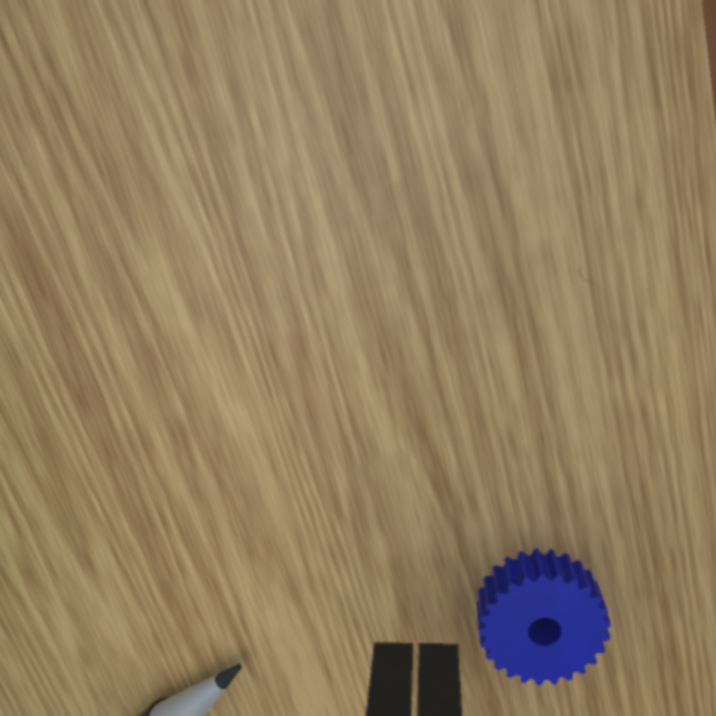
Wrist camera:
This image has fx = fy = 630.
Operator: To aim at the surface at (x=697, y=402), where should the TCP go, across and up or down?
1: right by 2.8 in, down by 1.4 in
2: left by 2.8 in, up by 1.4 in
3: right by 2.8 in, up by 1.4 in
4: left by 2.8 in, down by 1.4 in
Robot: 3
Operator: How far off are the gripper fingertips from the gear?
1: 1.4 in
2: 2.0 in
3: 1.0 in
Robot: 2
Operator: Measured only along the gripper's pointing direction, how far away from the fingertips is the surface at (x=697, y=402)?
1: 1.9 in
2: 1.0 in
Robot: 1
